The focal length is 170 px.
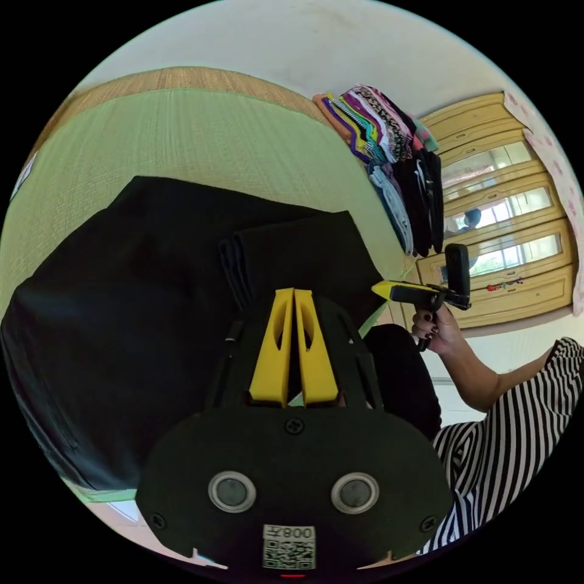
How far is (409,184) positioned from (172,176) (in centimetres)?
71.8

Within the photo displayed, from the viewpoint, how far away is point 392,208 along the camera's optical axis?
548mm

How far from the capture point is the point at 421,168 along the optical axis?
397 mm

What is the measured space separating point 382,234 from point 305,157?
34.1cm

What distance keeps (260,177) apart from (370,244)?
1.076 feet

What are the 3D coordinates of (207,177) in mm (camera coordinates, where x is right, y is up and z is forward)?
(-122, 171, 188)

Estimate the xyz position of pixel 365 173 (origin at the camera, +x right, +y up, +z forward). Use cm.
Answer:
(29.4, 50.5, 55.0)

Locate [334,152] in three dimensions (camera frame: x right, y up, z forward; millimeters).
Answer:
(135, 474, 428)

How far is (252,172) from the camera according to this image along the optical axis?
23.3cm

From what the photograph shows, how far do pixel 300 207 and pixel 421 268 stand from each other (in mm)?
1468

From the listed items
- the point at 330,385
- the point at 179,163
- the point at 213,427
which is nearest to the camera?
the point at 213,427

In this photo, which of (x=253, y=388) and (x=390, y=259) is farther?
(x=390, y=259)

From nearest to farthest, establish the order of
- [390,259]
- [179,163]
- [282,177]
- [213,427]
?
[213,427] < [179,163] < [282,177] < [390,259]

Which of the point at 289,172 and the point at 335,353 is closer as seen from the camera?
the point at 335,353

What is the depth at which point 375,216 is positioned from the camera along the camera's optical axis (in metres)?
0.493

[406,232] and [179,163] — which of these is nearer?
[179,163]

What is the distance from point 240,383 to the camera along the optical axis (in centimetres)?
6.5

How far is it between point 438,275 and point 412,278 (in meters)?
0.238

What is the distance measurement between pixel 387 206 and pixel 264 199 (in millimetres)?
579

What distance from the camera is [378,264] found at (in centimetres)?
42.7

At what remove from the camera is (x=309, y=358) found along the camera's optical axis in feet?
0.250

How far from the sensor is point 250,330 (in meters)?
0.089

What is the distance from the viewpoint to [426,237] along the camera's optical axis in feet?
1.732
